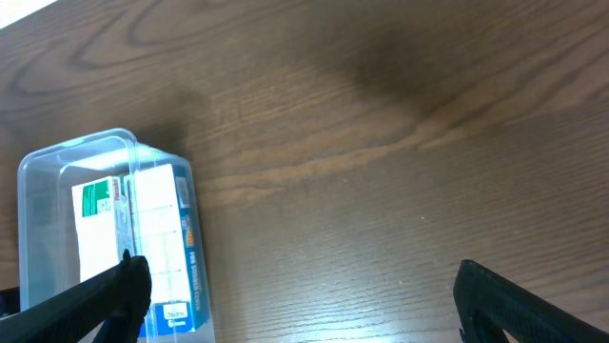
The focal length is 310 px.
In gripper-forward terms, how far away is the container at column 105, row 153 from the tips? I need it in millimetres. Leave out the unit. 204
Which direction and how far sideways to align the fingertips with the container? I need it in millimetres. Leave out the unit. Use signs: + is right. -192
